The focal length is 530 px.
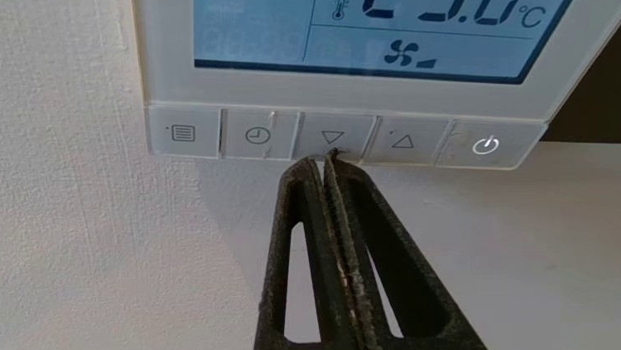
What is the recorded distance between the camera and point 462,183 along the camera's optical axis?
161 mm

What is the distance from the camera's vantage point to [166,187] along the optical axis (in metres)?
0.146

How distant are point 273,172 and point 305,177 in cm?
3.5

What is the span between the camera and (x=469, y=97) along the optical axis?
0.363 feet

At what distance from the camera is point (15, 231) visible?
15.0cm

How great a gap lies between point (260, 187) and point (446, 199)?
0.056 m

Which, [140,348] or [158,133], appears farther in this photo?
[140,348]

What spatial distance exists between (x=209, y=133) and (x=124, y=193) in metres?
0.050

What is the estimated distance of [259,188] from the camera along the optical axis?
15.2 centimetres

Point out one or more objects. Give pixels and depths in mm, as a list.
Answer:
- wall control panel (375, 93): 107 mm
- down-arrow button (333, 137): 114 mm

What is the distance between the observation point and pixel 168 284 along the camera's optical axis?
18.1 centimetres

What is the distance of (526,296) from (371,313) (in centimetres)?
15.1

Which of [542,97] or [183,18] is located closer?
[183,18]

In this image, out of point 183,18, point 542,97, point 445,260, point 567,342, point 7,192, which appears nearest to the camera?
point 183,18

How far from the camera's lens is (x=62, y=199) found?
143 mm

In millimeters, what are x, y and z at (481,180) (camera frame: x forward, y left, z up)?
(161, -49, -2)

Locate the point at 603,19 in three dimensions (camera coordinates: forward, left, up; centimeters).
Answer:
(10.0, -5.0, 2.7)

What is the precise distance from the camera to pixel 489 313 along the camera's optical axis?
22.0cm
